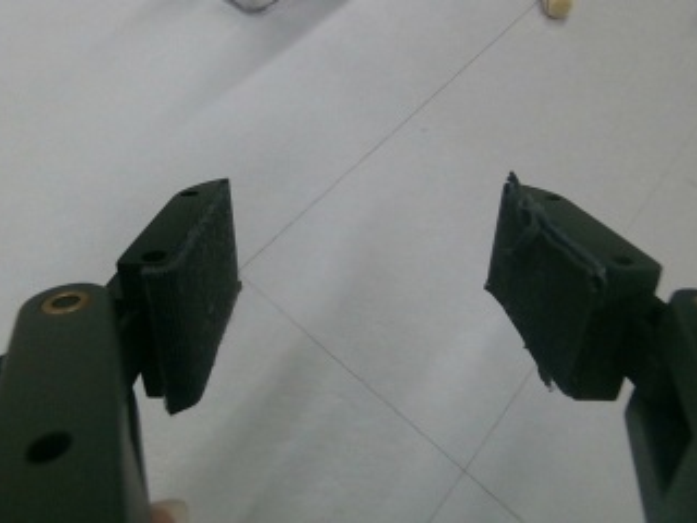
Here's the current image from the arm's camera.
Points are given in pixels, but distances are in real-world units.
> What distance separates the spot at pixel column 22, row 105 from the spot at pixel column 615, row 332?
~22.4 cm
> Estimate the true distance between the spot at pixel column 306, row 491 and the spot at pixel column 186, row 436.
It comes to 3.7 cm.
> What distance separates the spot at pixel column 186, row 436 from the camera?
Somewhere near 13.4 cm.
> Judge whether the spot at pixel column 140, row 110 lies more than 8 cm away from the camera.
yep
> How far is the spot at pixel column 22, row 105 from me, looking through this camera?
I'd estimate 19.0 cm.
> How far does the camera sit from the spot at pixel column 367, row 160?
That's 18.4 cm.
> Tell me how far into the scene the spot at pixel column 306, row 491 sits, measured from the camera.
Around 12.9 cm.
